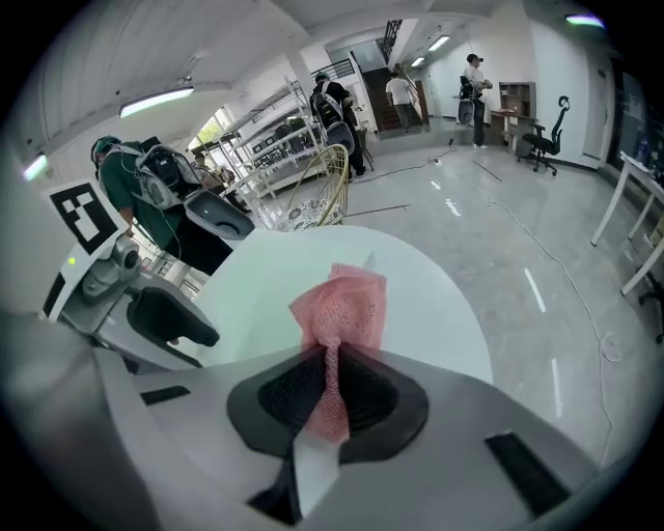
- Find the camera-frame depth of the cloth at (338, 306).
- 11.1 centimeters
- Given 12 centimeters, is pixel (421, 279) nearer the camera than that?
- no
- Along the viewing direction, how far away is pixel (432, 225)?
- 108.2 centimeters
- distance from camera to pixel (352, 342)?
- 10.4 centimeters
